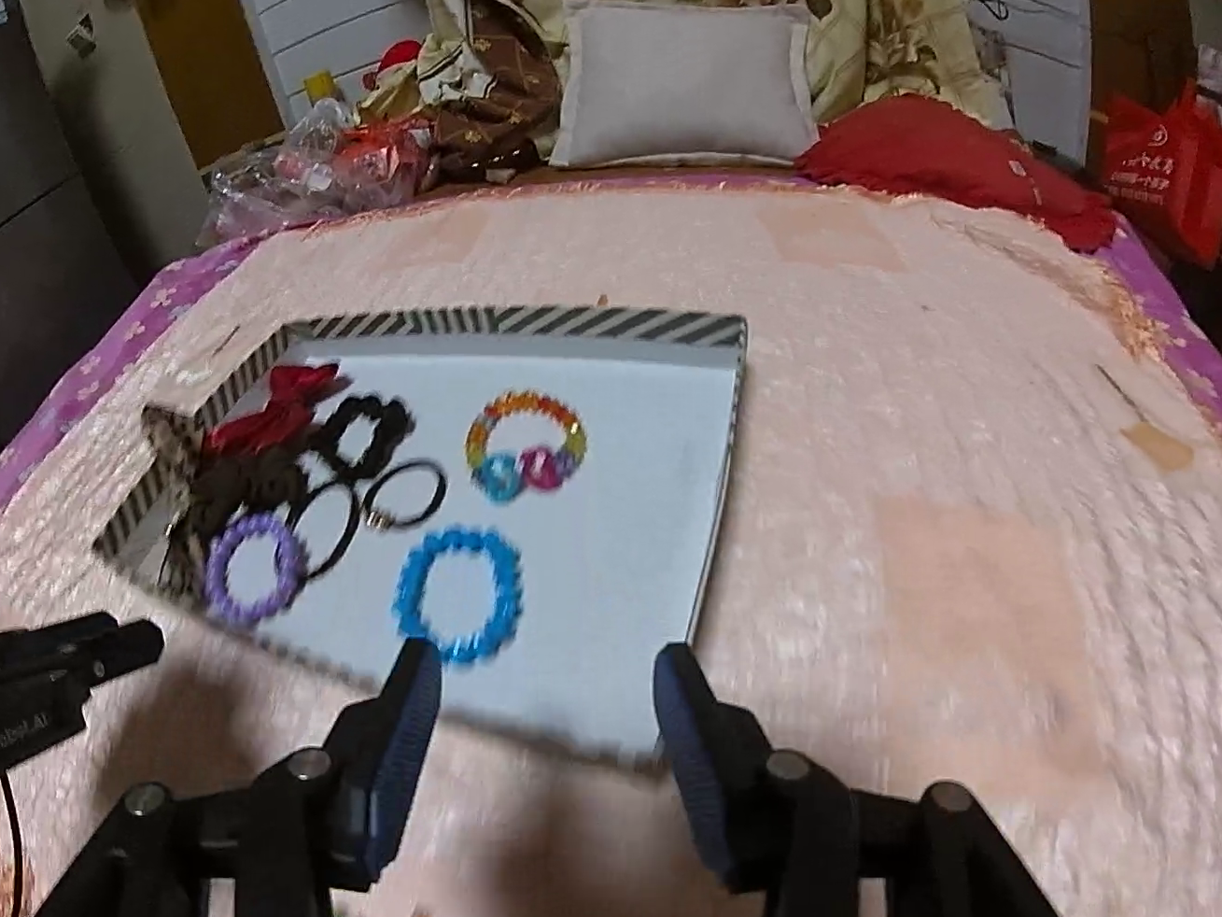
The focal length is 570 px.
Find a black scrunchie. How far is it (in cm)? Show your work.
Location: (392, 423)
Edge pixels: (331, 469), (397, 399)
Span in pixels = √((397 - 331)² + (469 - 399)²) = 96 px
Physical span ≈ 5.4 cm
Depth = focal length · physical span / span in pixels = 570 · 5.4 / 96 = 32.1 cm
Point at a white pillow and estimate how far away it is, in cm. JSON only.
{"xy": [662, 81], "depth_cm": 67.7}
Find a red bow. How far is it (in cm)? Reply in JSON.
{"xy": [299, 389], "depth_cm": 34.5}
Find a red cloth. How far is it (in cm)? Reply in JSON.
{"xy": [895, 145], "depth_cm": 45.9}
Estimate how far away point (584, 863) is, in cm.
15.6
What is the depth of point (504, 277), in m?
0.440
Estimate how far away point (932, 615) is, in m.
0.182
